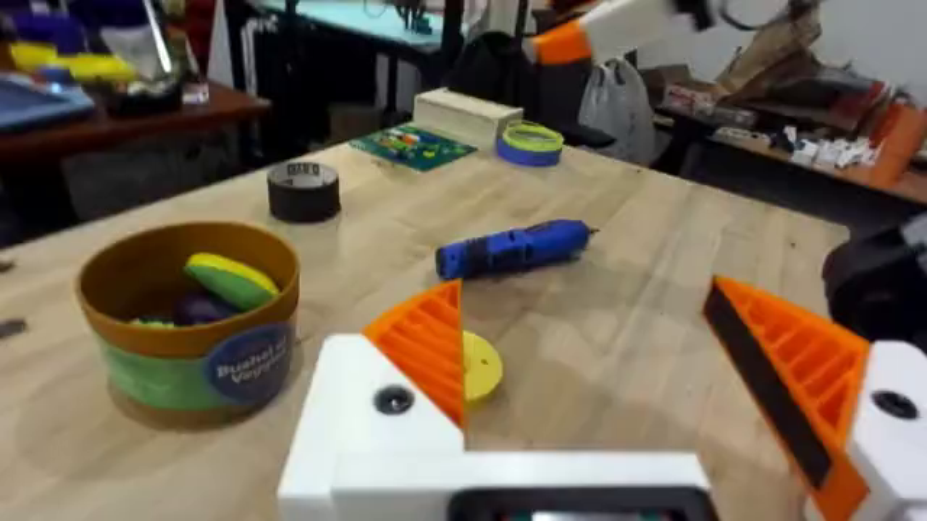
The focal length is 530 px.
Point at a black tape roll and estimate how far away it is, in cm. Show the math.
Position in the image: (304, 197)
Opposite edges: (268, 192), (338, 192)
Size in the image = 338 − 268 = 70 px
Physical size ≈ 8.1 cm
Depth = focal length × physical size / size in the image = 530 × 8.1 / 70 = 61.3 cm
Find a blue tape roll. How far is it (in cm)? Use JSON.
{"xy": [526, 158], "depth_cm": 90.3}
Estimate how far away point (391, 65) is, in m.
2.594
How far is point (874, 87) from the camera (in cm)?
169.1
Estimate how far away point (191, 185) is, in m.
2.739
